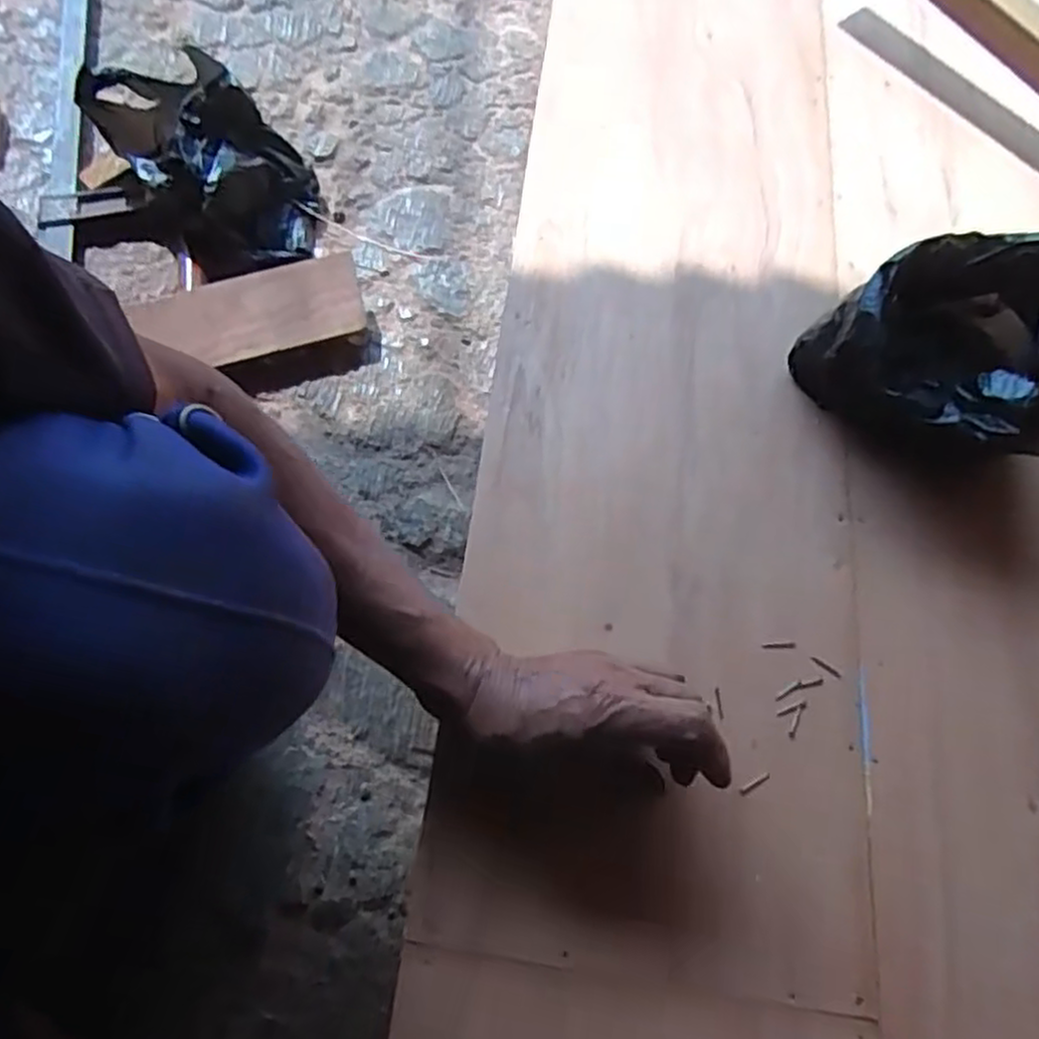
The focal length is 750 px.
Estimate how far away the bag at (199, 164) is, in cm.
72.4
